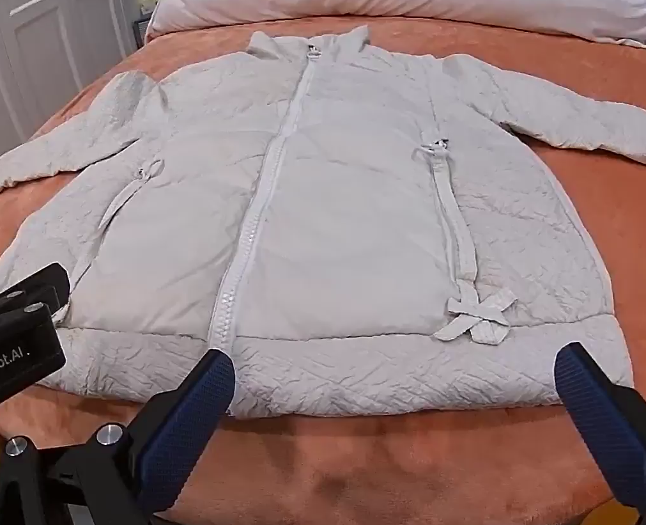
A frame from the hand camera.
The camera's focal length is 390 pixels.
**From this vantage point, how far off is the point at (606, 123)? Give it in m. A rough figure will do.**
It's roughly 0.38m from the lens.

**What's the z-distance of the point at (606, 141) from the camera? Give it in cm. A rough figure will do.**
Somewhere near 36cm.

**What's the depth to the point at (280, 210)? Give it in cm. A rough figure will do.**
The camera is 30cm from the point at (280, 210).

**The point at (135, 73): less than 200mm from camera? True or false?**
false

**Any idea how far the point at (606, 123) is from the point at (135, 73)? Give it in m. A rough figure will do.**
Around 0.71m, point to point.

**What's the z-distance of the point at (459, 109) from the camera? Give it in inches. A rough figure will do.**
The depth is 17in.

